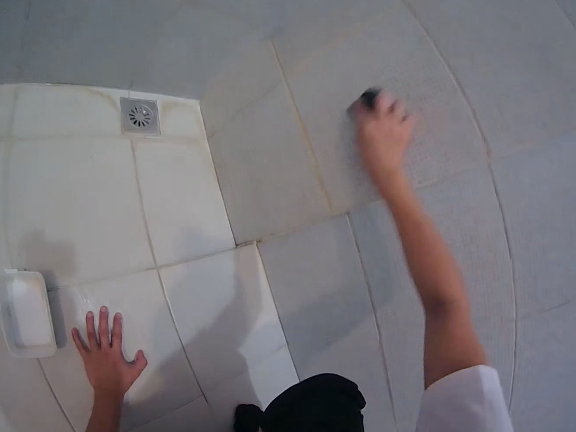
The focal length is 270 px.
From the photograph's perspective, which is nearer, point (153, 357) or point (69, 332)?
point (69, 332)

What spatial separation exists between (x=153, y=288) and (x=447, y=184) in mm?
596

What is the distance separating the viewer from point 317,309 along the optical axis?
0.615 m

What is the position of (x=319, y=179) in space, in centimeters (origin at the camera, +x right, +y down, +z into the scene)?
(6.0, -7.0, 50.9)

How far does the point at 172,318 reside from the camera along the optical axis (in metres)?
0.490

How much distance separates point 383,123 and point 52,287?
61.9 centimetres

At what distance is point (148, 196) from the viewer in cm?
52.4

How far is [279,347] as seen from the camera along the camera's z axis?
67.1 cm

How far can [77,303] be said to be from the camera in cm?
34.7

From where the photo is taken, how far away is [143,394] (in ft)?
1.193

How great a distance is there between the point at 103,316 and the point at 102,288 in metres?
0.054

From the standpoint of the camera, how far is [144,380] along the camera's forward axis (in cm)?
37.6

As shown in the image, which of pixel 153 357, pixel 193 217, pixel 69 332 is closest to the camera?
pixel 69 332

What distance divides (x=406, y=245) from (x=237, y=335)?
0.449 m

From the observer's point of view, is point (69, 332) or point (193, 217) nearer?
point (69, 332)

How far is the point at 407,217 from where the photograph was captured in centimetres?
35.3

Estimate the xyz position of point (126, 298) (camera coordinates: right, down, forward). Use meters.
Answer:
(-0.310, 0.162, 0.429)

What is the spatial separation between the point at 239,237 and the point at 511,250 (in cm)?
61.3

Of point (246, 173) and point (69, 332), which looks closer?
point (69, 332)

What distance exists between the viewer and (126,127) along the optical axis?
526mm

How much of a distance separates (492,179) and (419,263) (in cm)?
22.1

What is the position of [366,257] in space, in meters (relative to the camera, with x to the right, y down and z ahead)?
(0.166, 0.088, 0.545)

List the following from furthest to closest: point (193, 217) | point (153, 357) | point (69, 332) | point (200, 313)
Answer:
point (193, 217)
point (200, 313)
point (153, 357)
point (69, 332)
